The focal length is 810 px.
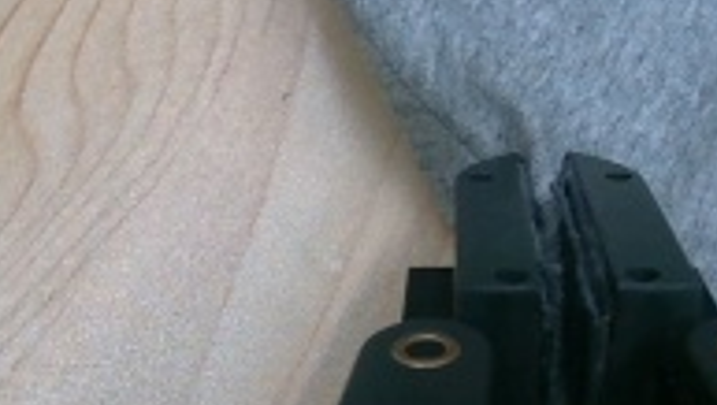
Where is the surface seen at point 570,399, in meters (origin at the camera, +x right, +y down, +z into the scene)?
(0.023, 0.022, 0.086)

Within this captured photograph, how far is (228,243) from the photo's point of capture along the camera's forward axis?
0.382ft

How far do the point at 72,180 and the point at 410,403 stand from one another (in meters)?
0.07

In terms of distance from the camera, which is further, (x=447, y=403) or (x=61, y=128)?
(x=61, y=128)

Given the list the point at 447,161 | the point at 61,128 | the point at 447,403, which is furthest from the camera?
the point at 61,128

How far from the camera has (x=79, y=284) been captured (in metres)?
0.12

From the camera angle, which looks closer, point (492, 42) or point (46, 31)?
point (492, 42)

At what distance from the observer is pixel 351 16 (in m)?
0.12

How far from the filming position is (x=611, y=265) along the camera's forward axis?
7.8 cm

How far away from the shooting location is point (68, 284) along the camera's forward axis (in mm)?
115

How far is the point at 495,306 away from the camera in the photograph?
78 millimetres

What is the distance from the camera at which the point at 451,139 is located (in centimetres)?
10.5

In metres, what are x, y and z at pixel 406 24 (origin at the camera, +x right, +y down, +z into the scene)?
(0.007, -0.024, 0.111)

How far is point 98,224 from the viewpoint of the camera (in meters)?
0.12

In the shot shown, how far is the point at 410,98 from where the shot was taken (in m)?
0.11

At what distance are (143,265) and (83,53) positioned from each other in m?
0.04

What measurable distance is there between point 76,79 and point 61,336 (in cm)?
4.0

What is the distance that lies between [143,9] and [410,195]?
2.14 inches

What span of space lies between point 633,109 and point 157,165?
2.67 inches

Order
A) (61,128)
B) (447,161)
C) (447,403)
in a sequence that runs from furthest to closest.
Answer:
1. (61,128)
2. (447,161)
3. (447,403)

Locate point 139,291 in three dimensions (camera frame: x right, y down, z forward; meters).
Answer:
(-0.029, 0.012, 0.114)
